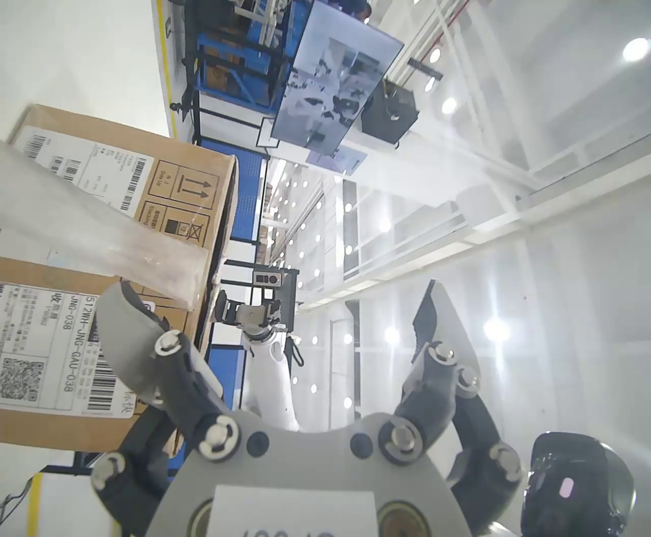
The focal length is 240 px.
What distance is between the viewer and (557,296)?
3543 millimetres

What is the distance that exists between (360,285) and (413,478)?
544.0 cm

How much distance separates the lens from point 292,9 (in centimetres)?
233.7

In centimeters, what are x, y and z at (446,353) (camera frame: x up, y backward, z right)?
(-2.7, -7.9, 4.5)

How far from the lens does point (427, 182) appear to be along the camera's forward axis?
4.33 meters

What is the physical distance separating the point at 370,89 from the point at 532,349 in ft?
15.51

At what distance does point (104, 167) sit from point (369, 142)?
164.97 inches

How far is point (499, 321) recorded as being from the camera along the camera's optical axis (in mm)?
4456

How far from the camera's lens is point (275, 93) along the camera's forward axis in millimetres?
2391

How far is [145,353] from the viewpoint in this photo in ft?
0.25

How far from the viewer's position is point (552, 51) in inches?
111.83

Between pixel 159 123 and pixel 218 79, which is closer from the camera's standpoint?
pixel 159 123

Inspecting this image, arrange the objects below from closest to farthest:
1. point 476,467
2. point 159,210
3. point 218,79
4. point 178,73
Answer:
point 476,467 → point 159,210 → point 178,73 → point 218,79

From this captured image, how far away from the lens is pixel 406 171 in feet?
13.52

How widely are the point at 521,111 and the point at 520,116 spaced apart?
2.75 inches

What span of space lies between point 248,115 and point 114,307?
152.14 inches

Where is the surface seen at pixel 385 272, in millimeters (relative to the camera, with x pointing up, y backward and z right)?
(2, -5007, 1536)

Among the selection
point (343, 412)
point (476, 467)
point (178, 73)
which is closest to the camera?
point (476, 467)

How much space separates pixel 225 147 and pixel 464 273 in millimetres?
4974

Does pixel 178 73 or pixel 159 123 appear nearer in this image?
pixel 159 123

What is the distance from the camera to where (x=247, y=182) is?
3.60 m

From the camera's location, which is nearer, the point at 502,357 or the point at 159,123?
the point at 159,123

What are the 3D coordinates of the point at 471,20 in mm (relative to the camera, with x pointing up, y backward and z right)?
(4105, -3529, 2600)
